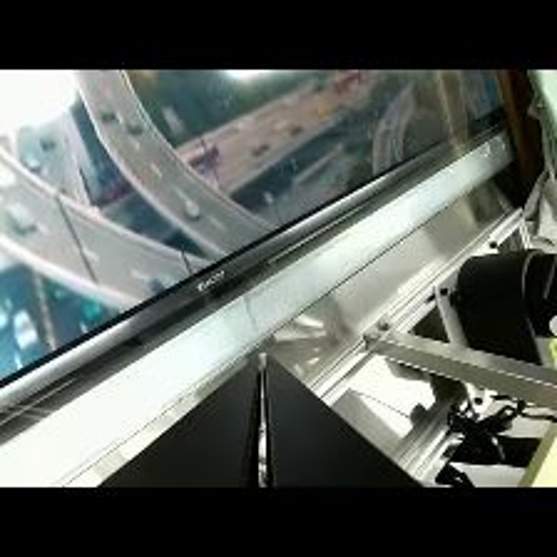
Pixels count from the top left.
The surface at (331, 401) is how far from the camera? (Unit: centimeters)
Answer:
around 50.3 centimeters
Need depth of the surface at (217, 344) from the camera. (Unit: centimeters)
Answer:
around 43.7 centimeters
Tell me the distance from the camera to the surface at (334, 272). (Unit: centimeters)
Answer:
around 53.1 centimeters
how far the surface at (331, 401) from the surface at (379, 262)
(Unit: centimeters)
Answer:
around 15.4 centimeters
